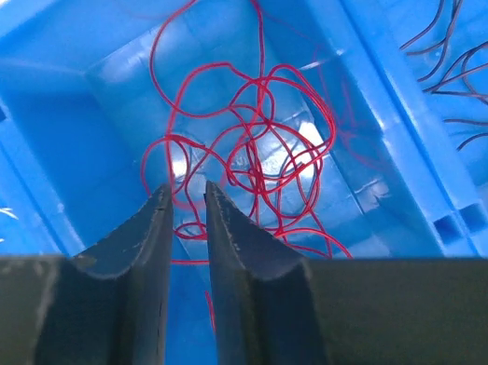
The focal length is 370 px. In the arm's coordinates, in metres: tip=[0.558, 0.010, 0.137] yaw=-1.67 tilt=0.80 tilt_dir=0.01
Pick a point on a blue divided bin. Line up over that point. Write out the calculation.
Blue divided bin: at (44, 85)
Going straight down, the gripper lands at: (207, 157)
Gap right in the picture: about -0.085 m
Gap up in the picture: about 0.047 m
Picture right, in the arm's axes = (cos(yaw), sin(yaw)) = (cos(-1.67), sin(-1.67)) = (-0.099, -0.995)
Picture up, in the arm's axes = (-sin(yaw), cos(yaw)) = (0.995, -0.099)
Move = gap right * picture right + gap up * picture up = -0.085 * (-0.099, -0.995) + 0.047 * (0.995, -0.099) = (0.055, 0.080) m
Goal = tip + move = (0.558, 0.010) + (0.055, 0.080) = (0.613, 0.090) m
Distance to move = sqrt(0.055^2 + 0.080^2) = 0.097 m
Lined up to begin with (within 0.02 m)? 0.097 >= 0.02, so no
